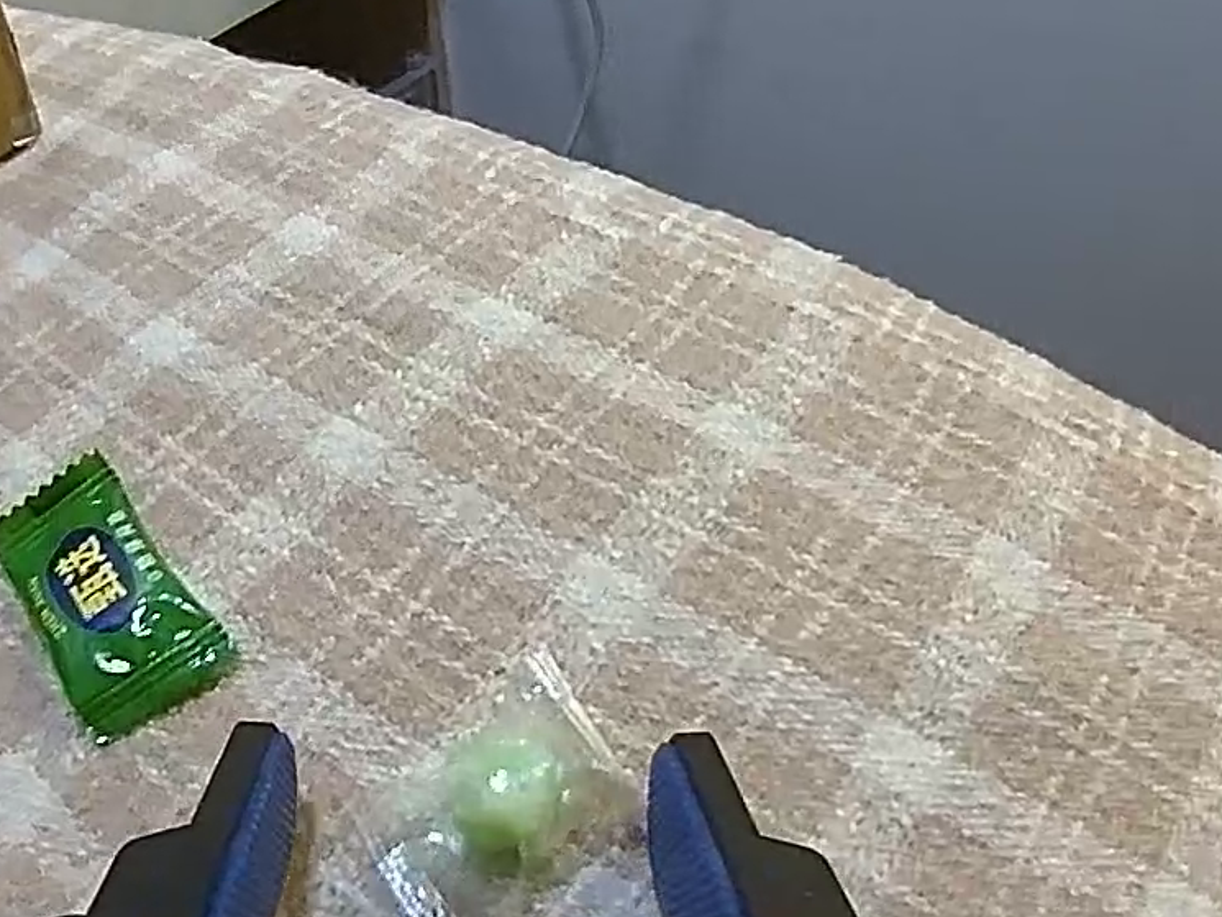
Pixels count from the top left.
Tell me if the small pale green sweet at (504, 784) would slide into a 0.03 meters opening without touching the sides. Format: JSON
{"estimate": true}
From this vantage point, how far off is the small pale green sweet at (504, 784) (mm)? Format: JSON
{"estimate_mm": 126}
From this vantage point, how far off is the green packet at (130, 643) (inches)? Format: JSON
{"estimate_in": 5.6}
